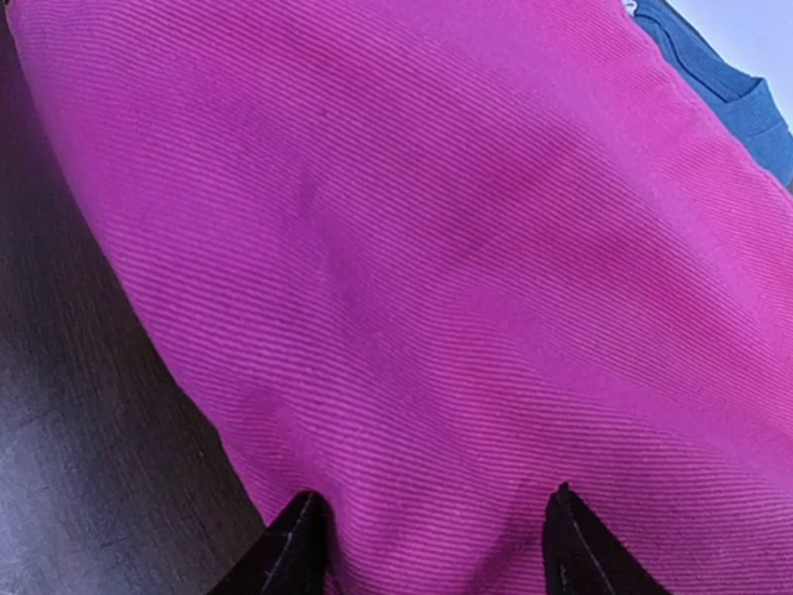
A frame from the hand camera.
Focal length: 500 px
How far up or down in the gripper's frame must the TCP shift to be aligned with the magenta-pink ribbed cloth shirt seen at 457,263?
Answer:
4.1 cm up
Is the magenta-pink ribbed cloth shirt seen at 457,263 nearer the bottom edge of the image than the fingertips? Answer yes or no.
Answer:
no
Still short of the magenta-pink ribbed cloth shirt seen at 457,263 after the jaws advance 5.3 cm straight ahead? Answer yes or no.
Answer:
no
